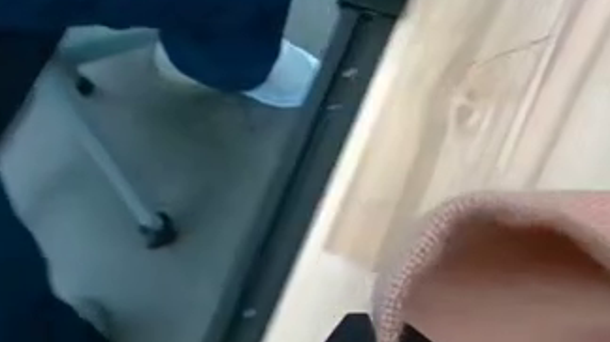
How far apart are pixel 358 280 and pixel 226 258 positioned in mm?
881

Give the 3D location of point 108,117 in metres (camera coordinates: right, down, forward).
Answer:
(-0.372, -0.099, 1.182)

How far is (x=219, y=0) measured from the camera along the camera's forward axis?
592mm

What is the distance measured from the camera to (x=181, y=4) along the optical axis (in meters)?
0.586

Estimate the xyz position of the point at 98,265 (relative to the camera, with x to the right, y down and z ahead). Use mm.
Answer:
(-378, 175, 1116)

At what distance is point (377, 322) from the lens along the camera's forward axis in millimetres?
97

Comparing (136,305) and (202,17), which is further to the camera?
(136,305)

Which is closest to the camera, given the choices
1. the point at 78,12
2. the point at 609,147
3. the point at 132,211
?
the point at 609,147

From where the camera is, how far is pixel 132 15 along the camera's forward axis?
58.9 centimetres

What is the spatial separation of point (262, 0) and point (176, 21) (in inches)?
3.36

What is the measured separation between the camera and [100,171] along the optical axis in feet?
3.802

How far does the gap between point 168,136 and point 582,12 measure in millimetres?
998

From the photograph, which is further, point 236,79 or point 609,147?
point 236,79

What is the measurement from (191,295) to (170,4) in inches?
24.05

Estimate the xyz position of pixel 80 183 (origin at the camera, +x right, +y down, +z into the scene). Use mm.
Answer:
(-423, 25, 1163)

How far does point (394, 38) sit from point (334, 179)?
0.054m

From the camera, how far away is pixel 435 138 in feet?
0.678

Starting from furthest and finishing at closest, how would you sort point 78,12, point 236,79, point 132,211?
point 132,211
point 236,79
point 78,12

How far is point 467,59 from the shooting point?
21.1 centimetres

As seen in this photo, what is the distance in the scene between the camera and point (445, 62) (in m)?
0.212

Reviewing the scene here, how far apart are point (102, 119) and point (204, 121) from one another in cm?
20.7

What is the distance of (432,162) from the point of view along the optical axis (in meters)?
0.205

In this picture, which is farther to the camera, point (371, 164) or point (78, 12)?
point (78, 12)
